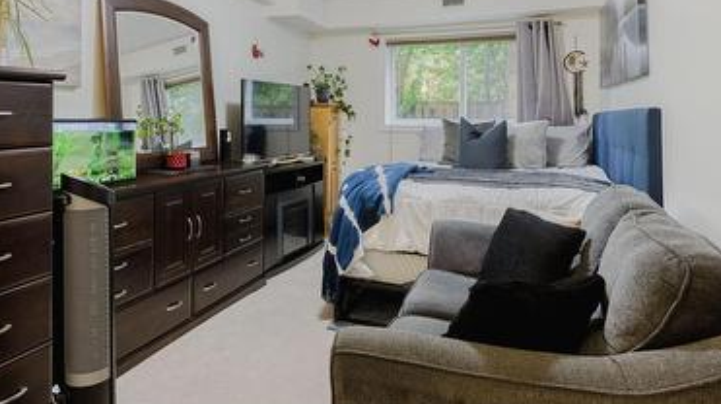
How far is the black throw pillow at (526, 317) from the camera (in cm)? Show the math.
Endpoints: (452, 319), (602, 310)
Physical size: about 36.4 cm
Size in the image = sqrt((602 - 452)^2 + (319 - 310)^2) = 150 px
Focal length: about 500 px
Distance = focal length * physical size / size in the image = 500 * 36.4 / 150 = 121.3 cm
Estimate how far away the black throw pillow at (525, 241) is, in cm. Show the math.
Endpoints: (487, 246), (582, 246)
Physical size: about 35.0 cm
Size in the image = 582 - 487 = 95 px
Distance = focal length * physical size / size in the image = 500 * 35.0 / 95 = 184.2 cm
